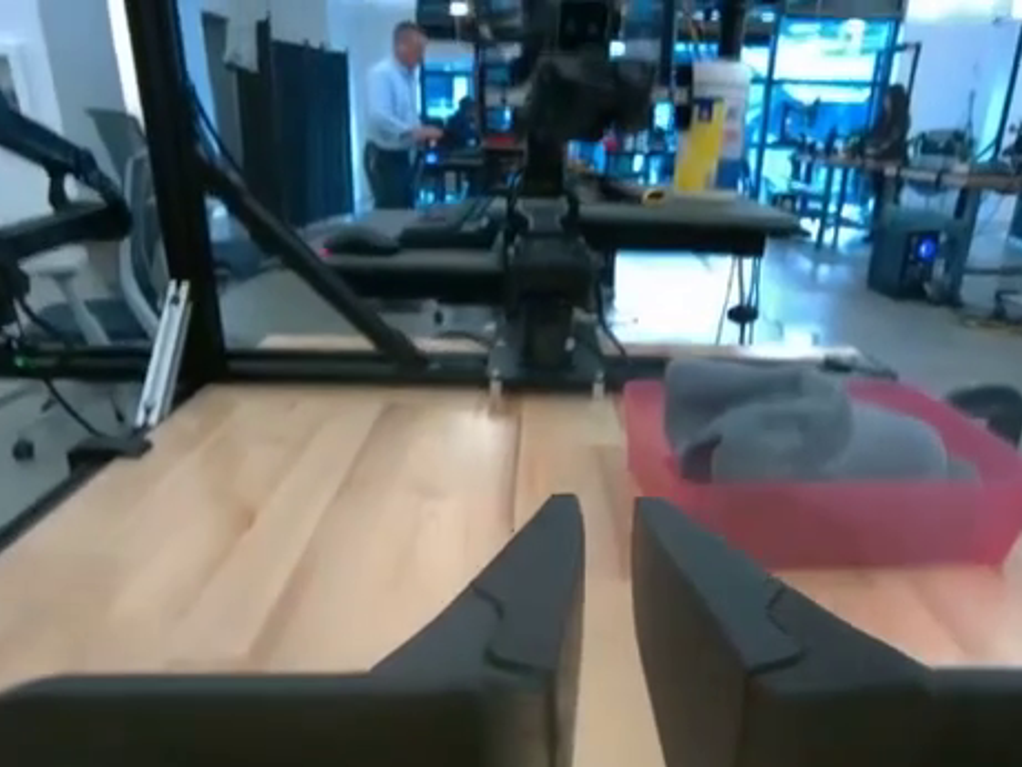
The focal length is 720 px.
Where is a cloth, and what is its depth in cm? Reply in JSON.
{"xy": [763, 420], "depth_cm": 44.4}
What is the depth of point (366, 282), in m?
1.01
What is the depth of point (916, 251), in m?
3.95
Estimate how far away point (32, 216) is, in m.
0.81
